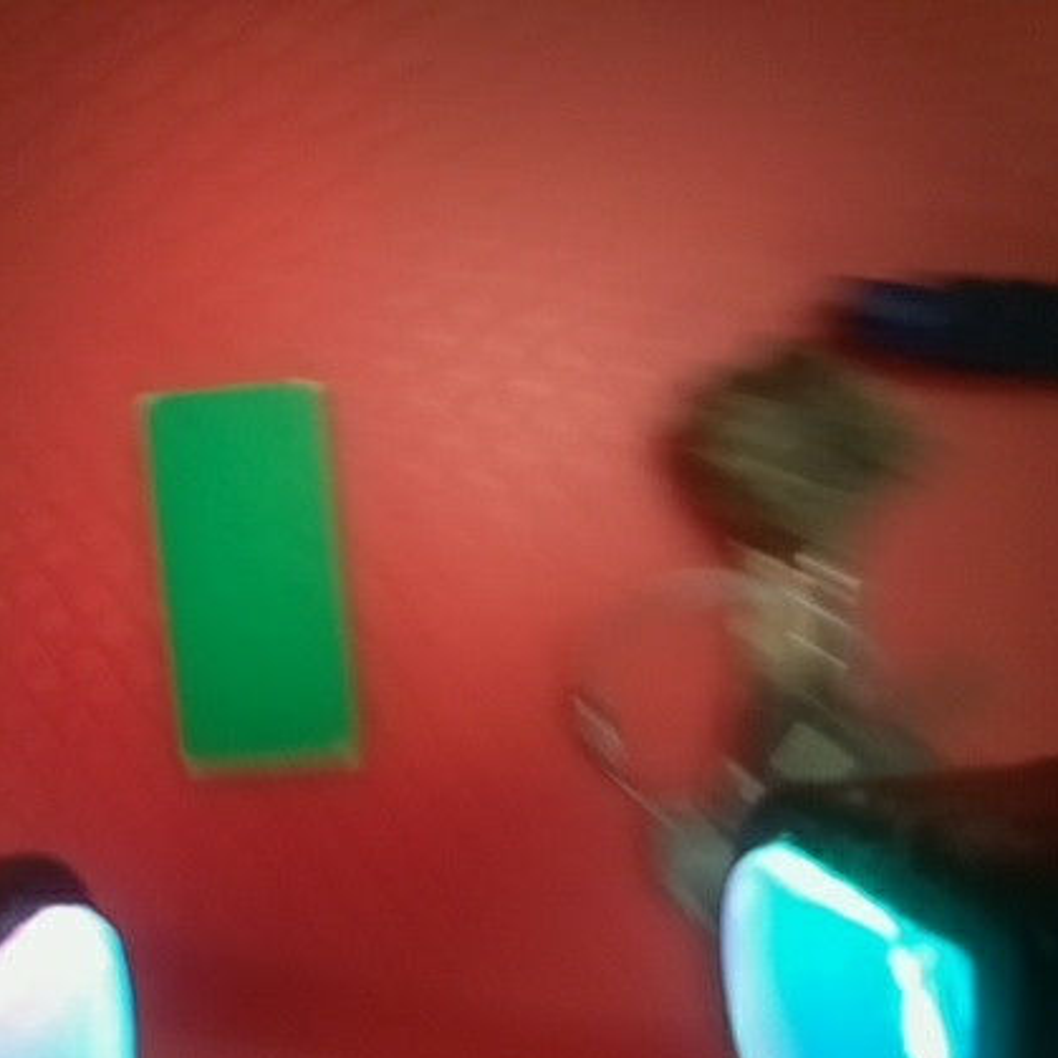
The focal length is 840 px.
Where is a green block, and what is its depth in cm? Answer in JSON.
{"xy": [241, 468], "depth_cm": 16.2}
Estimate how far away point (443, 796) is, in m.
0.165
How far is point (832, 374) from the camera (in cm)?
16.2
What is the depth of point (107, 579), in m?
0.164
